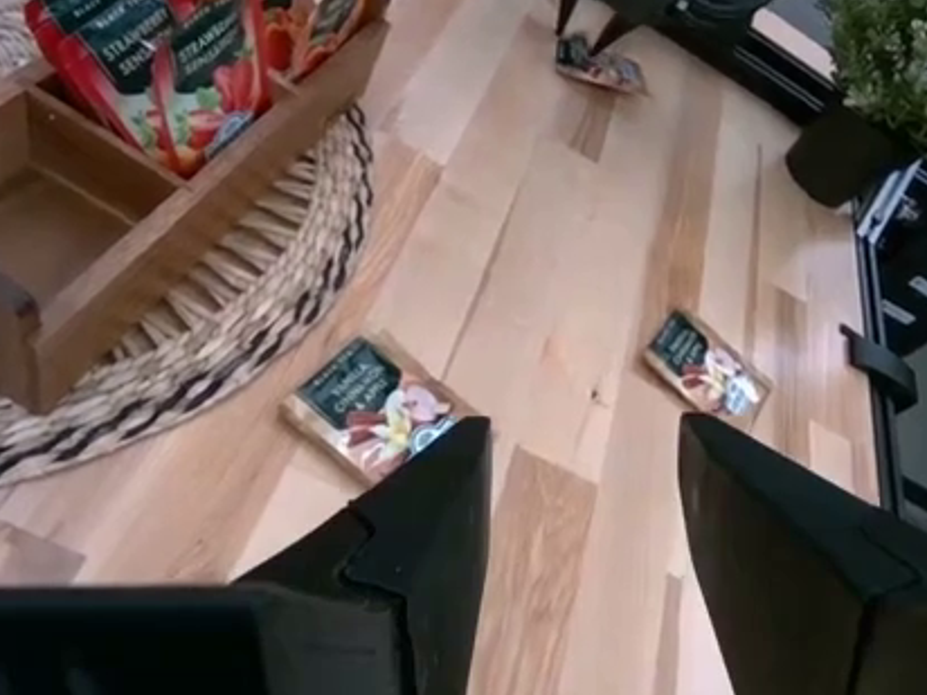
Q1. Does dragging the red tea sachet at (212, 91) rightward take it away from the middle of the image? Format: JSON
A1. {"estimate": "no"}

Q2. If the red tea sachet at (212, 91) were moved farther out on its current side of the gripper, which way would it go in the image, right or left? Format: JSON
A2. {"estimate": "left"}

